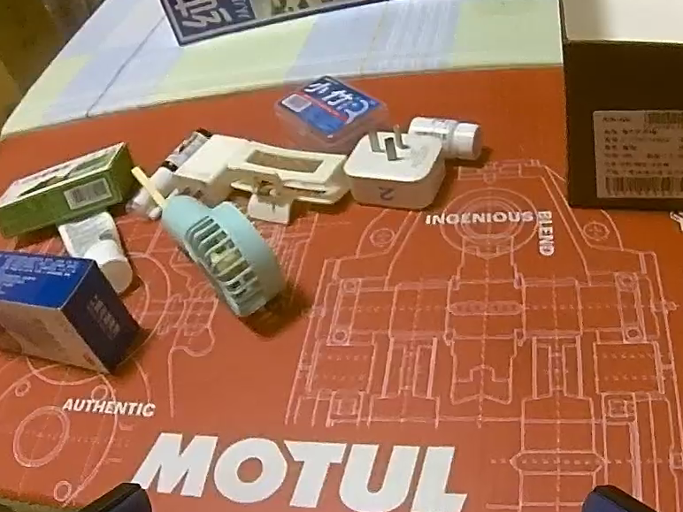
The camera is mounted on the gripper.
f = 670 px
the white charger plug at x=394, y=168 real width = 6.5 cm
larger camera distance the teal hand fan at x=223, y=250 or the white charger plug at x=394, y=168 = the white charger plug
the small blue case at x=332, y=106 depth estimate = 46.4 cm
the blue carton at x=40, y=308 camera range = 34.4 cm
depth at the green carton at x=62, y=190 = 46.5 cm
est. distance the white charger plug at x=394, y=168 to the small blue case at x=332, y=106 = 9.2 cm
